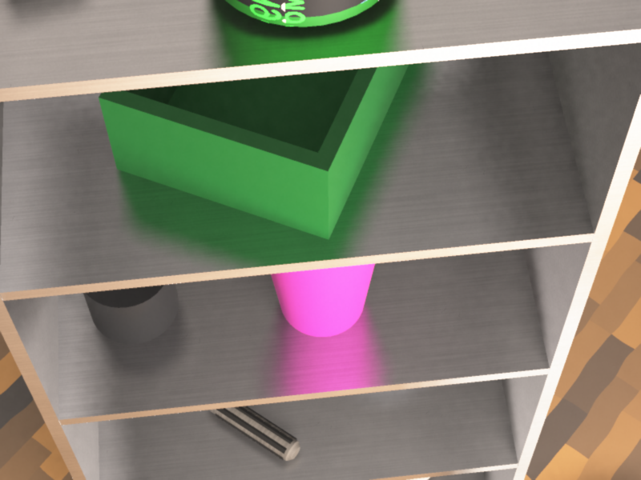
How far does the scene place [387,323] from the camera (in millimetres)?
744

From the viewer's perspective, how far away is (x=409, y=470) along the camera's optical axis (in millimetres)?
853

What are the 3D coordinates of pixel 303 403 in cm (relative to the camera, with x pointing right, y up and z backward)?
(-1.2, -11.1, -87.8)

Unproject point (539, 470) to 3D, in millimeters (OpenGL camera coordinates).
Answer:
(171, -181, -1014)

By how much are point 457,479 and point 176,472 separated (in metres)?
0.252

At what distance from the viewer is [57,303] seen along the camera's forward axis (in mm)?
750

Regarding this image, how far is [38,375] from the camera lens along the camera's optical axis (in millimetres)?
668

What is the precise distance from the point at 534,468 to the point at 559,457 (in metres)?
0.022

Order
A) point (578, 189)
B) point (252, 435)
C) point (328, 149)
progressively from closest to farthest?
point (328, 149)
point (578, 189)
point (252, 435)

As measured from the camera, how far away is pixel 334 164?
56.2 cm

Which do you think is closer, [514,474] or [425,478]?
[514,474]

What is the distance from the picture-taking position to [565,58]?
624mm

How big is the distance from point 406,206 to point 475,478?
17.60 inches

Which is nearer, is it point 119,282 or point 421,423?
point 119,282

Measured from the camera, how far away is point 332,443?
863 mm

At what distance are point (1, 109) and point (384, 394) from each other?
0.358 m

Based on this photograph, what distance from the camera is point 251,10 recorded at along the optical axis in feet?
1.543
